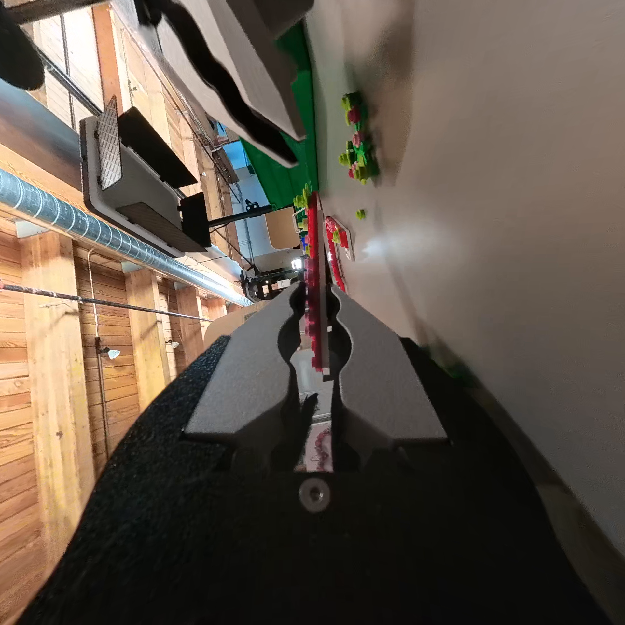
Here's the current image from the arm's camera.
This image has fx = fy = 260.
<question>What's the range from the camera to the red strip seen at (x=313, y=236)? Use centimeters. Roughly is fine. Digits only.</question>
<answer>15</answer>
<question>What's the z-distance of the point at (x=38, y=247) from the camera? Use centimeters. Roughly is fine. Digits only.</question>
<answer>241</answer>
<question>Please tell me whether the point at (x=613, y=224) or the point at (x=366, y=278) is farther from the camera.</question>
<answer>point at (x=366, y=278)</answer>
<question>What's farther from the viewpoint: the point at (x=444, y=206) or the point at (x=45, y=305)?</question>
<answer>point at (x=45, y=305)</answer>
<question>how far away is the point at (x=563, y=179) from the camera in this shot
Use centimeters. Roughly is fine. Digits only.</question>
<answer>4</answer>
